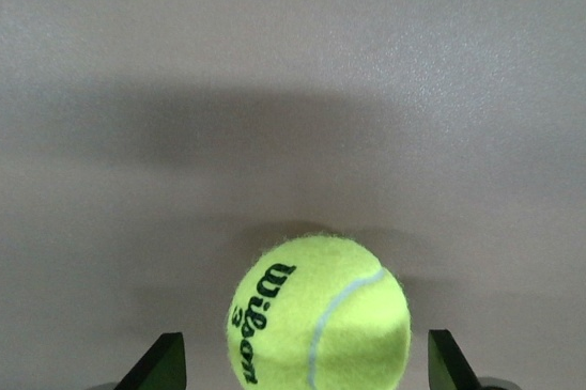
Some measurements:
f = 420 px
Input: Exercise: find the lateral displacement from the fingertips to the fuzzy yellow-green tennis ball at [318, 323]. Report lengths in cm. Return JSON. Use signs: + is right.
Output: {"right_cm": 0.6}
Input: What distance is the fuzzy yellow-green tennis ball at [318, 323] from the camera at (cm)? Return JSON.
Output: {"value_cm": 12.8}
Input: wrist camera: gripper needs up or down to point at the fuzzy yellow-green tennis ball at [318, 323]? Return JSON.
Output: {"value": "up"}
